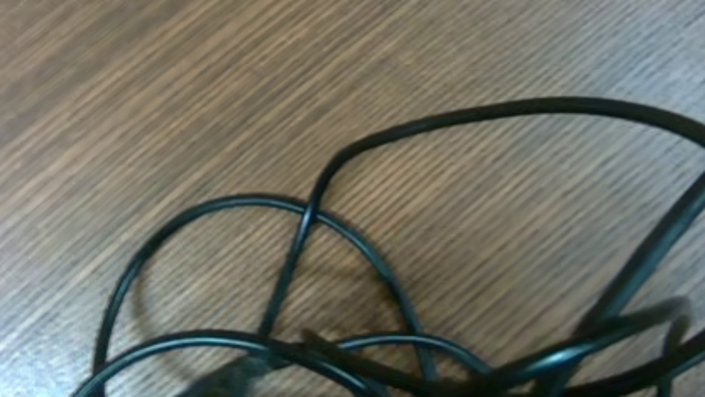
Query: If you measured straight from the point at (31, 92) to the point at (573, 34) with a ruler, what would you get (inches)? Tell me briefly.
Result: Close to 6.6 inches.
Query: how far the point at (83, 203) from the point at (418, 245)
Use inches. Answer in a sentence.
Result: It's about 3.9 inches.
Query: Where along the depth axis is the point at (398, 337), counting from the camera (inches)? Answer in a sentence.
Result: It's 6.1 inches away.
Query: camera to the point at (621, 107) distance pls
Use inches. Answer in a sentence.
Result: The depth is 6.6 inches.
